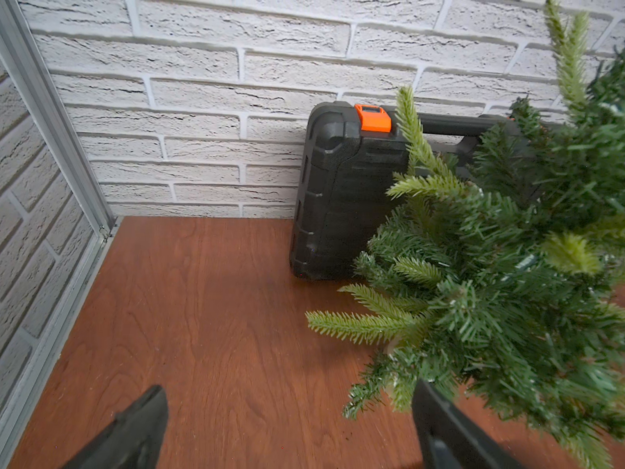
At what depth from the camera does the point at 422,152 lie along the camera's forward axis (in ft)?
0.768

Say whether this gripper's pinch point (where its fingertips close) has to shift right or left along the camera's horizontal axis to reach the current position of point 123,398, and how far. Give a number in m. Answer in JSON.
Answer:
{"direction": "left", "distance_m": 0.239}

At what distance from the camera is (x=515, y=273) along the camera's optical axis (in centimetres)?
22.0

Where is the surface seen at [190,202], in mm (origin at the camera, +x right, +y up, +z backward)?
(-265, 63, -550)

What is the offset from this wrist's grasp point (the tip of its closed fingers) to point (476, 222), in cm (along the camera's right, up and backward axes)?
(11.6, 6.0, -9.1)

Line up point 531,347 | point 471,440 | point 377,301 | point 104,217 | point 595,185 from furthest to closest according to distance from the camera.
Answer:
1. point 104,217
2. point 377,301
3. point 531,347
4. point 595,185
5. point 471,440

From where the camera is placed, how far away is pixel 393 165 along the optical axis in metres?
0.336

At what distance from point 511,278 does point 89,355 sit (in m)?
0.505

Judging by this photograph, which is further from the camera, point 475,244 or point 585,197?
point 475,244

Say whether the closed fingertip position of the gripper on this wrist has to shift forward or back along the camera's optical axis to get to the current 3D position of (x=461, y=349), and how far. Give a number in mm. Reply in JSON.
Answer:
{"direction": "forward", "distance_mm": 123}

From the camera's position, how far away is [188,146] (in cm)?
47.3

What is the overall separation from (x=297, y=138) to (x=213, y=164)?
171mm

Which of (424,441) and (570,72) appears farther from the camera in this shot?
(570,72)

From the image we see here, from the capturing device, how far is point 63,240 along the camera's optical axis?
420mm

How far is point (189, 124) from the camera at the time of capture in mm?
450

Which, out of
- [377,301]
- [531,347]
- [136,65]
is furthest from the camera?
[136,65]

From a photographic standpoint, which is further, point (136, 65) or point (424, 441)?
point (136, 65)

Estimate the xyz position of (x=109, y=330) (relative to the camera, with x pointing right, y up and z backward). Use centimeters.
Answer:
(-30.8, -13.5, -37.0)

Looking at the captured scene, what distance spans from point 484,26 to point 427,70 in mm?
93

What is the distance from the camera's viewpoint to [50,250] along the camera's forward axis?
395 mm

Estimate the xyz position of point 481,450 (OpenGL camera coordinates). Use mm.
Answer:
(40, -48, -65)

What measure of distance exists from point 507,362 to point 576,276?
0.084 meters

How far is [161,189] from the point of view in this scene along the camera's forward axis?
0.518 metres

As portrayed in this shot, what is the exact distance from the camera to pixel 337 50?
426mm

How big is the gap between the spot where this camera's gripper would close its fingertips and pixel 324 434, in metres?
0.307

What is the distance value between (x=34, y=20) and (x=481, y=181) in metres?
0.568

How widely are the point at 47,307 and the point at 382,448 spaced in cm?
53.9
